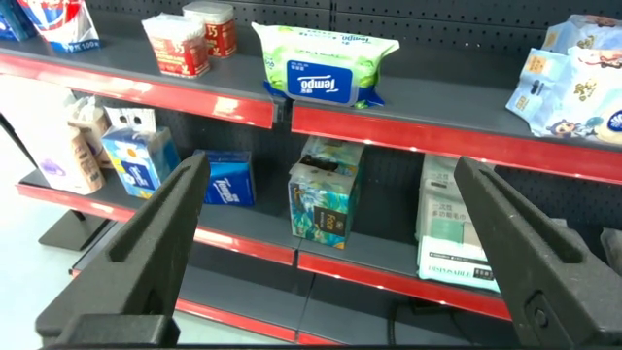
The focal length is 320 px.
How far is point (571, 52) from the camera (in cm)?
39.4
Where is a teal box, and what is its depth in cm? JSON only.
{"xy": [326, 190], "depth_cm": 64.8}
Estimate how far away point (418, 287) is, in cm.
69.8
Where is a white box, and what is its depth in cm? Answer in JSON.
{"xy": [452, 233], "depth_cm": 71.0}
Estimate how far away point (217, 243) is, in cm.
80.7
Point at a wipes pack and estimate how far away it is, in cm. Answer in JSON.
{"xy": [326, 63], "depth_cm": 43.9}
